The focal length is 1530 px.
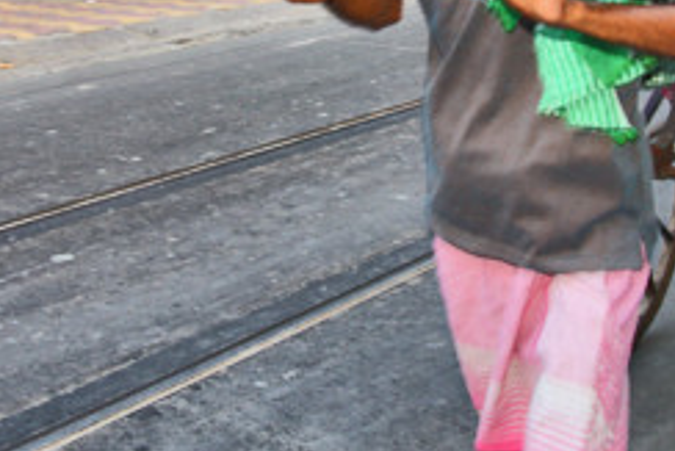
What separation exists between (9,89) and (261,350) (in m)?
4.83

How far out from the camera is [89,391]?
4069 millimetres

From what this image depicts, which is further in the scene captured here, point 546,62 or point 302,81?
point 302,81

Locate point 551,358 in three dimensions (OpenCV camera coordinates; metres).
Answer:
(0.34, 0.21, 2.43)

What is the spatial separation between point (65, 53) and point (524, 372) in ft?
25.8

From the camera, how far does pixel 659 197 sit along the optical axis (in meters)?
5.85

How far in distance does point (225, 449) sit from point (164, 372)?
1.76ft

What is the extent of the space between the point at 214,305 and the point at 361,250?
725 millimetres

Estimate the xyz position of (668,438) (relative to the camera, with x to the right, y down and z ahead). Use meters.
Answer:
(0.82, 0.52, 3.78)

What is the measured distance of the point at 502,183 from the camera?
247 cm

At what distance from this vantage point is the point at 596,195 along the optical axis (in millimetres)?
2440

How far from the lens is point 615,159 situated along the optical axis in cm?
243

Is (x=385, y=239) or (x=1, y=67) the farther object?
(x=1, y=67)

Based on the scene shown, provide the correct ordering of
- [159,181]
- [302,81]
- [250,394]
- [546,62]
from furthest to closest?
[302,81], [159,181], [250,394], [546,62]

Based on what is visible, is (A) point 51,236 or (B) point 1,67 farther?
(B) point 1,67

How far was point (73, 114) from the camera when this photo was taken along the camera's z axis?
25.5ft

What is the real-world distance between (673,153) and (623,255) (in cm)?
206

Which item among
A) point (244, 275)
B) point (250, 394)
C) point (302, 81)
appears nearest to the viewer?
point (250, 394)

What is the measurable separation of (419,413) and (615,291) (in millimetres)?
1557

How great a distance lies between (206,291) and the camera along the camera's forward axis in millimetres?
4833

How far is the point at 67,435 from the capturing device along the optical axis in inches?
150

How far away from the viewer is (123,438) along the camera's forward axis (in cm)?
377

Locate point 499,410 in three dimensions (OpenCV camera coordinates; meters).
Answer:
(0.28, 0.31, 2.62)
